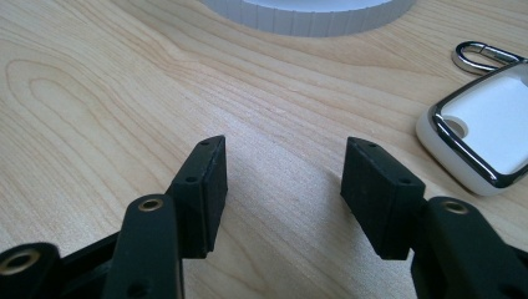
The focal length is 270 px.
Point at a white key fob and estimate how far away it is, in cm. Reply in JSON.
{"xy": [472, 127], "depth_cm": 11.1}
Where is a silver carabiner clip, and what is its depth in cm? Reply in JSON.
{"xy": [458, 57], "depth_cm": 14.3}
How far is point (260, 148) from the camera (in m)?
0.118
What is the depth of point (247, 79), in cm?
13.8
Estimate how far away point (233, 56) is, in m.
0.146
